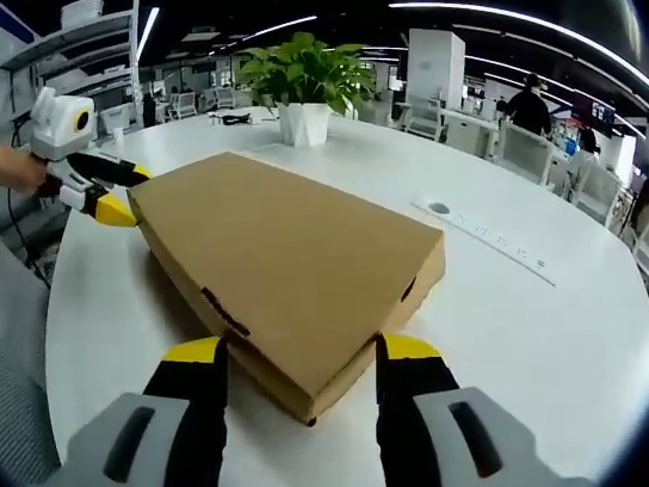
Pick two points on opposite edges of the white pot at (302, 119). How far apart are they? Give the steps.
Actual span ≈ 13.5 cm
Opposite edges: (280, 125), (327, 125)
Span in pixels = 327 − 280 = 47 px
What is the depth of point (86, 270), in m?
0.258
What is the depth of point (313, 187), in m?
0.212
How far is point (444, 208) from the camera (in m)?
0.395
